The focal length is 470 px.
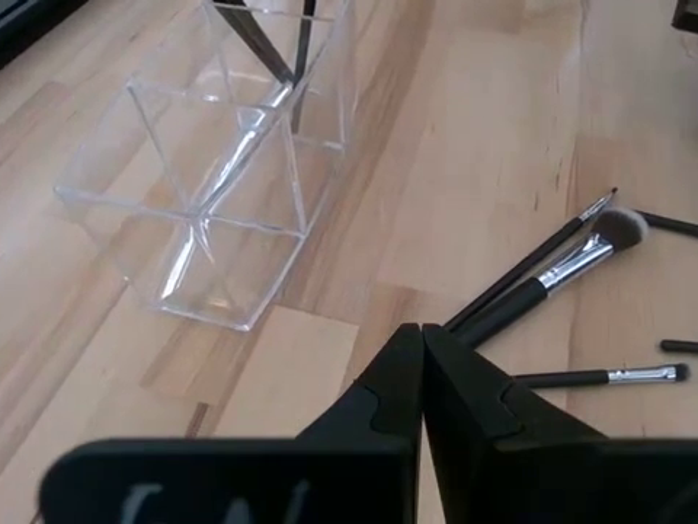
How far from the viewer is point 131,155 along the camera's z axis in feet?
0.918

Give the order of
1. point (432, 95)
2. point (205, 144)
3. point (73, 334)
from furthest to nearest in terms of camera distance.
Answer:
point (432, 95), point (205, 144), point (73, 334)

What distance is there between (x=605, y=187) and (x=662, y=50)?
0.163m

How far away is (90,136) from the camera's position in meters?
0.290

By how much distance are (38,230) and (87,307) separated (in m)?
0.060

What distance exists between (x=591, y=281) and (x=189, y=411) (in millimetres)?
189

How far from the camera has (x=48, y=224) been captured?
250 millimetres

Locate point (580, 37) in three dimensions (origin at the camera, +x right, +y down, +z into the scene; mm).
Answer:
(175, -169, 342)

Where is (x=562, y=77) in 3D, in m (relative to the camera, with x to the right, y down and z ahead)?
(0.147, -0.127, 0.314)

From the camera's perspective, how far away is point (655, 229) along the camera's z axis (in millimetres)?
236

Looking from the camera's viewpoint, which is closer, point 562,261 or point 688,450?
point 688,450

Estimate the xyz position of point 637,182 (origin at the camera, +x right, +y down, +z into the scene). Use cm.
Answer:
(16.3, -4.5, 25.5)

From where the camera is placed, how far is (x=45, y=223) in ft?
0.824

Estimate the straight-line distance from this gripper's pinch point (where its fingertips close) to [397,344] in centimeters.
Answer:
1.8

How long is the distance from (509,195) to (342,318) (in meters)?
0.116

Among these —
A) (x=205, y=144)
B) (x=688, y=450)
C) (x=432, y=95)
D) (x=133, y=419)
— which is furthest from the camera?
(x=432, y=95)

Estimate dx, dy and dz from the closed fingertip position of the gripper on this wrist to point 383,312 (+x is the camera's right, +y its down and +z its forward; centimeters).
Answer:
(-0.2, 0.3, 10.5)

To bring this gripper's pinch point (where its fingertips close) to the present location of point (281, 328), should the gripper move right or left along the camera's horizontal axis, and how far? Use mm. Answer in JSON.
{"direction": "left", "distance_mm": 47}

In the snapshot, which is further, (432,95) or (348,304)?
(432,95)

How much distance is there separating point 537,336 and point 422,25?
263 mm

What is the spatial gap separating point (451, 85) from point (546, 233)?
0.132 meters

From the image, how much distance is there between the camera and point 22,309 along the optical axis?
0.222 meters

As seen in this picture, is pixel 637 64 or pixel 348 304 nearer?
pixel 348 304

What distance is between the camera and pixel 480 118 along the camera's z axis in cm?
29.0

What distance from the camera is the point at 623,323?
20.5cm

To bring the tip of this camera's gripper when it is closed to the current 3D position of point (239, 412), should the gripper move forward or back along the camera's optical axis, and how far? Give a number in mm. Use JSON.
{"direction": "forward", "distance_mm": 81}

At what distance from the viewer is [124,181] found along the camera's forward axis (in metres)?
0.267
